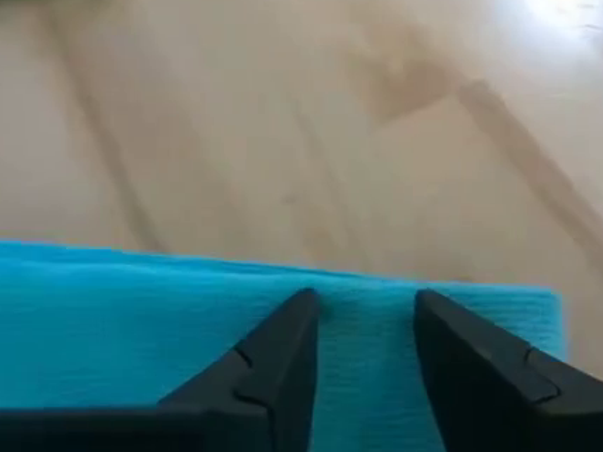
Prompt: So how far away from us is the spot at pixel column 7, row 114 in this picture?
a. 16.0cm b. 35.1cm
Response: a

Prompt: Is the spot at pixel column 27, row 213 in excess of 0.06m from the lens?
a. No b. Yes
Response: b

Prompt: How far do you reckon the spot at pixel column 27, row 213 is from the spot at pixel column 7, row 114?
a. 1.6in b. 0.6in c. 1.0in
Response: a

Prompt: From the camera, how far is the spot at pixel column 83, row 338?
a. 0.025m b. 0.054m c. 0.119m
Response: c

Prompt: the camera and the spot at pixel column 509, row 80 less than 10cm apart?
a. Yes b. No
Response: b

